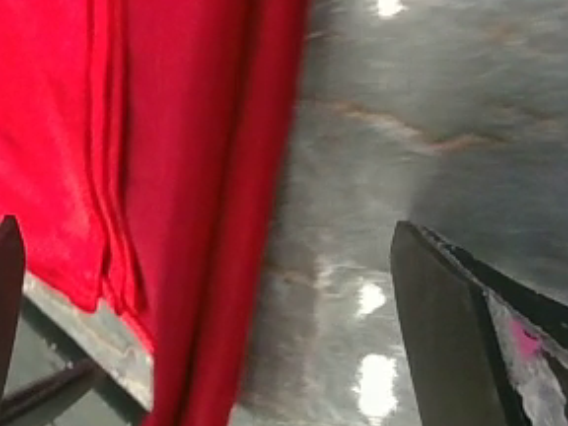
Input: What distance is the surface at (125,202) from the camera at? Answer in m. Just the number.
Output: 0.233
Input: What distance is the surface at (180,421) from the camera at? Answer in m. Just the number.
Output: 0.222
Input: What distance is the surface at (97,267) from the camera at? Answer in m. Just the number.
Output: 0.261
